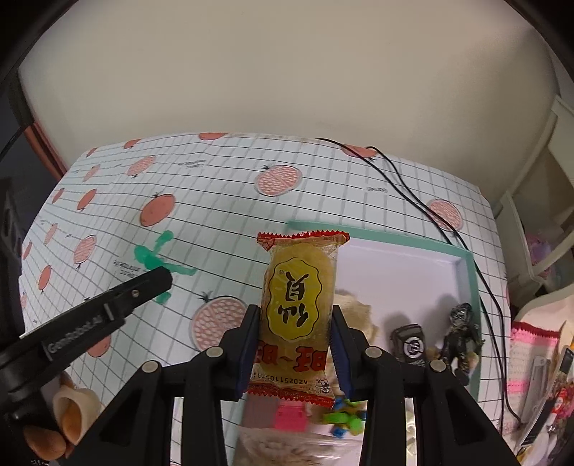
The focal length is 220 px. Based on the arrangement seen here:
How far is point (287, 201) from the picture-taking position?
29.7 centimetres

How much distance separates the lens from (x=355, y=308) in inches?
7.54

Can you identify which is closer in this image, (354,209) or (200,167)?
(354,209)

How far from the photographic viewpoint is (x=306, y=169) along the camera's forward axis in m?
0.33

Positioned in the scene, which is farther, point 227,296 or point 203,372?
point 227,296

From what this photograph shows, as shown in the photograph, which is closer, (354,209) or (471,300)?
(471,300)

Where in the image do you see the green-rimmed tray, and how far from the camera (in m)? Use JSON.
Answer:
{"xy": [395, 238], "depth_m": 0.232}

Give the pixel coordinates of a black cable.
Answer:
(413, 194)

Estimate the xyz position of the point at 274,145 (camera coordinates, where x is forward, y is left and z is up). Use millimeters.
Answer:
(376, 27, 189)

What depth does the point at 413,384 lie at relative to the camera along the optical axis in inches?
2.45

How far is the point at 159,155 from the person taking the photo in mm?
435

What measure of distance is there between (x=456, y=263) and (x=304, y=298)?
218mm

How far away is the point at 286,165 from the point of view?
33.8 cm

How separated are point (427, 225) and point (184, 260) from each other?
0.33m

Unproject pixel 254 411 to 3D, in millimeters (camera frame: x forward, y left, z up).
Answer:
(163, 32, -154)

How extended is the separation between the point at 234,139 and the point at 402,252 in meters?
0.38

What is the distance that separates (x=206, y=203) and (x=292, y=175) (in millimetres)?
139

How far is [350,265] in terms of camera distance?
23.3cm

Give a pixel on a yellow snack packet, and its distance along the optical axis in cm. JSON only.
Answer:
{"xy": [298, 287], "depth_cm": 11.2}

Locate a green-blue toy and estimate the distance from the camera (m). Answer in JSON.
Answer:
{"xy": [344, 418], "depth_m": 0.136}

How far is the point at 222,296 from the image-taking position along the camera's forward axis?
0.24 metres
